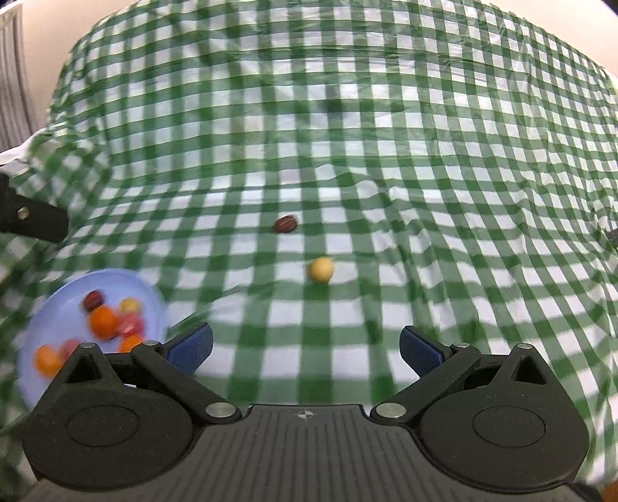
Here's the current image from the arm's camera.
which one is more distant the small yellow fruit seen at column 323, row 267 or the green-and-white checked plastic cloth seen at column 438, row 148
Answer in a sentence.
My answer is the green-and-white checked plastic cloth.
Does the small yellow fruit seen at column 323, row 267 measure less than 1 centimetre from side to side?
Nope.
